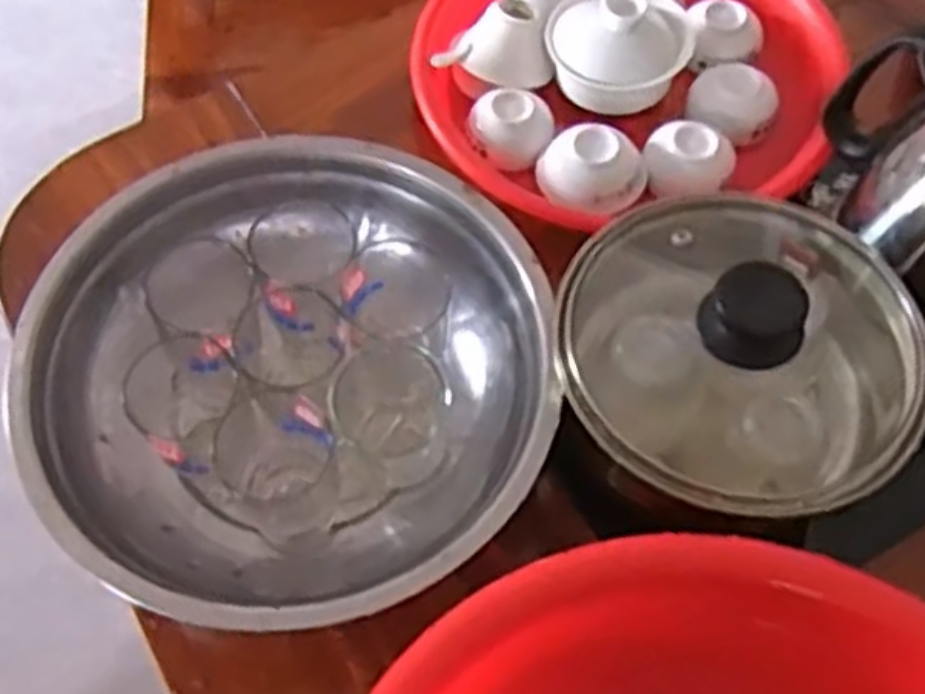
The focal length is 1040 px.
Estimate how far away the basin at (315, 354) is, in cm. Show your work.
Edges: (3, 389), (561, 389)
True size ≈ 28.4 cm
Apparent size = 561 - 3 = 558 px
Depth = focal length × true size / apparent size = 1040 × 28.4 / 558 = 52.9 cm
